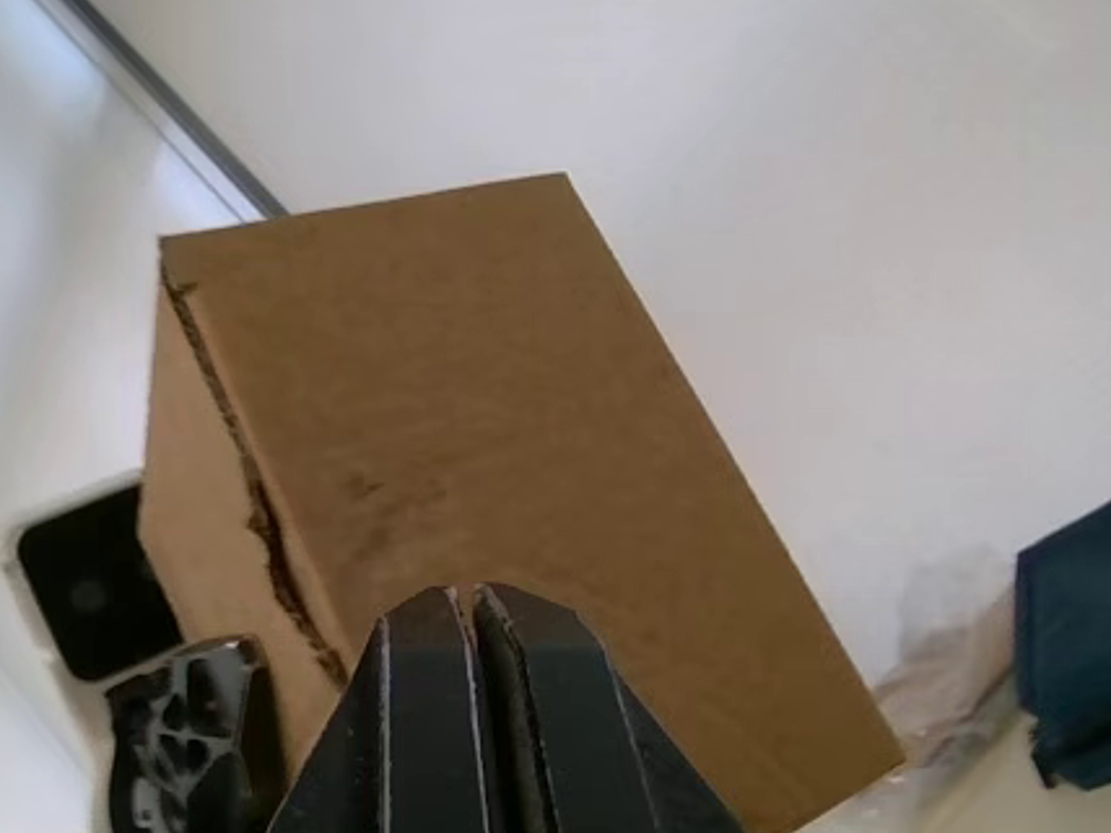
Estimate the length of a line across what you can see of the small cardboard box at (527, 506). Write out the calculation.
Physical size ≈ 6.8 cm
Opposite edges: (268, 657), (699, 408)
Apparent size = sqrt((699 - 268)^2 + (657 - 408)^2) = 498 px
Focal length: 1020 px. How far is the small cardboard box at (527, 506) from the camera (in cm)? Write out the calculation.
Distance = focal length * physical size / apparent size = 1020 * 6.8 / 498 = 13.9 cm
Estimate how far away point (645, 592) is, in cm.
12.4
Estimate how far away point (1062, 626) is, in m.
0.490
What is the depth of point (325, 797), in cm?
6.8
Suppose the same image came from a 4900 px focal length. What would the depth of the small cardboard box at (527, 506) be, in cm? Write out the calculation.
Distance = focal length * physical size / apparent size = 4900 * 6.8 / 498 = 66.9 cm
